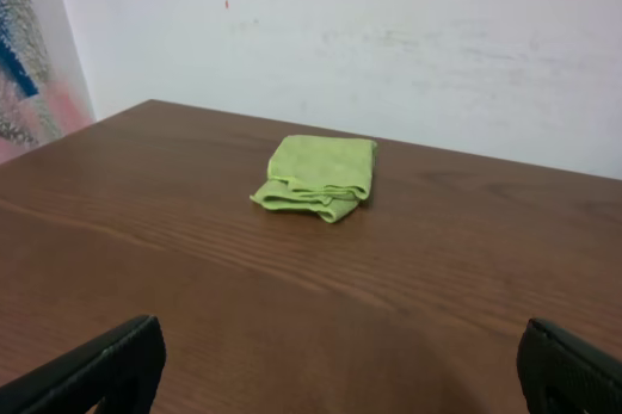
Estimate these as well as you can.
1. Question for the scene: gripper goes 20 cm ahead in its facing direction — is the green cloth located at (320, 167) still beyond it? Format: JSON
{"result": true}
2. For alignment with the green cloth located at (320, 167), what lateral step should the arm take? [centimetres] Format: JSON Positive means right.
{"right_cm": -2.1}
